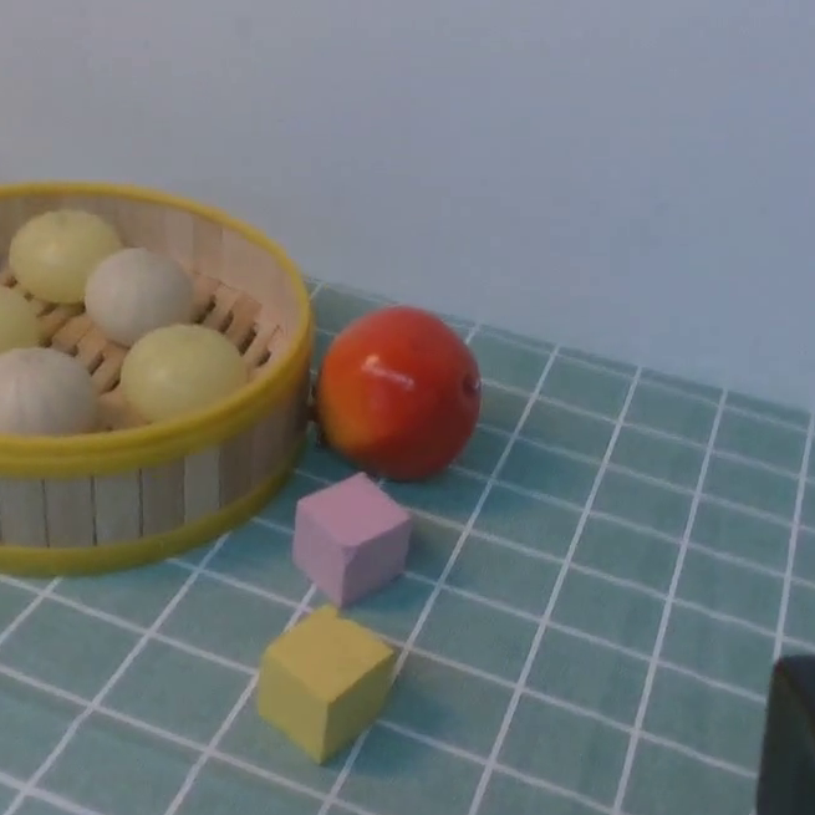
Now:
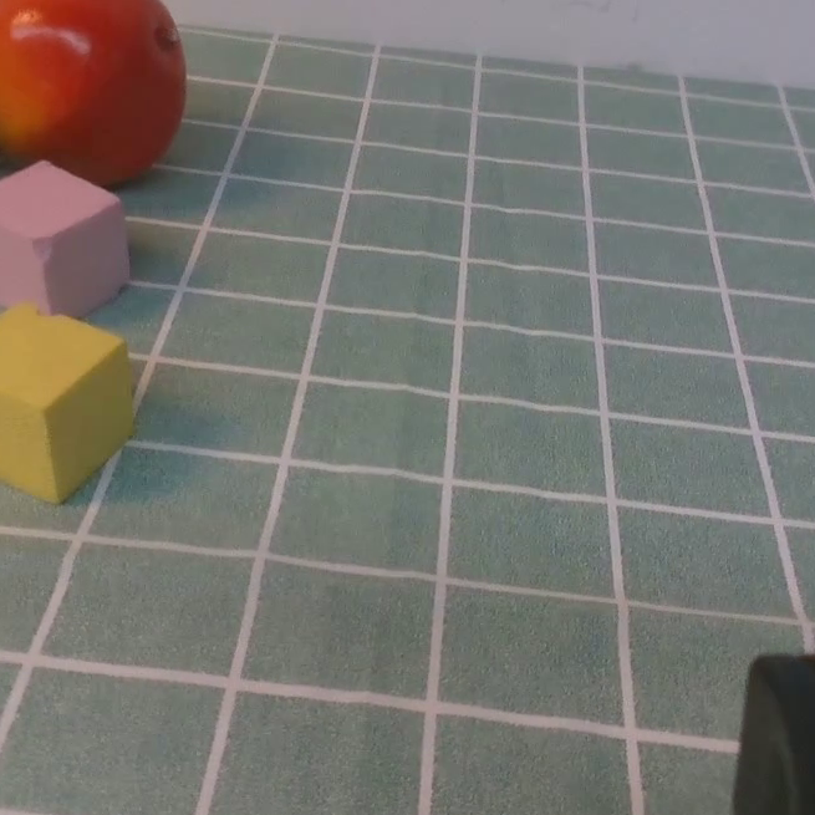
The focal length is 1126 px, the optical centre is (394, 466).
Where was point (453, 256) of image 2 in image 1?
[661, 593]
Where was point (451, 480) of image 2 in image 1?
[617, 813]
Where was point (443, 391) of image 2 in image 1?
[628, 725]
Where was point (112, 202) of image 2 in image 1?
[404, 518]
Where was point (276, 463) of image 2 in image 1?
[484, 764]
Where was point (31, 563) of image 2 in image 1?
[293, 813]
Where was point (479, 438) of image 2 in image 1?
[649, 777]
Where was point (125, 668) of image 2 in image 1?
out of view
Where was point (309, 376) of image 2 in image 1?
[523, 687]
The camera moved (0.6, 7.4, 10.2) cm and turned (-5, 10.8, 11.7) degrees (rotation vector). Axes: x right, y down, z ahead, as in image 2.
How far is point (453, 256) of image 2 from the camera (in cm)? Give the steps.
Same point in image 1: (661, 593)
Lens distortion: small
Corrected for the turn = (661, 593) rotated by (5, -10.8, -11.7) degrees = (454, 459)
Shift in y = 459 - 256 = 203 px
Pixels from centre = 459 - 466 = -7 px
Depth = (focal length * move down - pixels from centre * move ahead) / shift = (1126 * 7.4 - (-7) * 10.2) / 203 = (8332.4 - (-71.4)) / 203 = 8403.8 / 203 = 41.4 cm
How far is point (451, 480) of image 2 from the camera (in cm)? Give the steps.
Same point in image 1: (617, 813)
Lens distortion: small
Corrected for the turn = (617, 813) rotated by (5, -10.8, -11.7) degrees = (454, 673)
Shift in y = 673 - 480 = 193 px
Pixels from centre = 673 - 466 = 207 px
Depth = (focal length * move down - pixels from centre * move ahead) / shift = (1126 * 7.4 - 207 * 10.2) / 193 = (8332.4 - 2111.4) / 193 = 6221 / 193 = 32.2 cm
